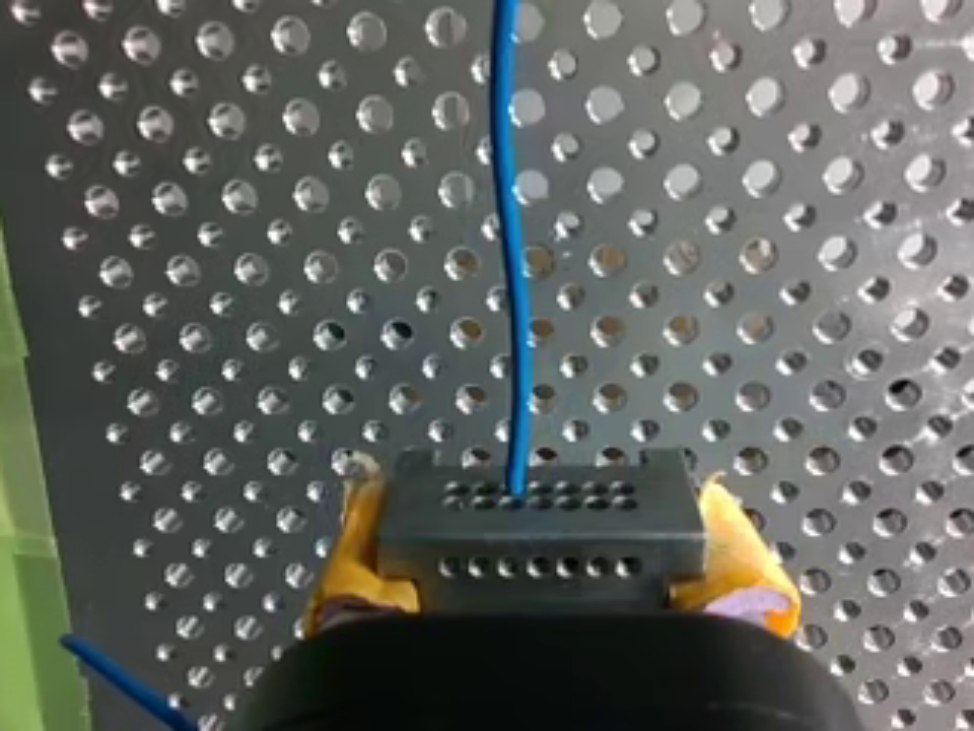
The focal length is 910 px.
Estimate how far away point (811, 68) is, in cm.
22.7
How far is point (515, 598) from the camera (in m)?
0.126
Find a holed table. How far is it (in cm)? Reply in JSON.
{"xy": [865, 306], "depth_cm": 24.7}
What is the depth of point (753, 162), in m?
0.237
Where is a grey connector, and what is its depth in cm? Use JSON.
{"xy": [540, 516], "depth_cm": 12.5}
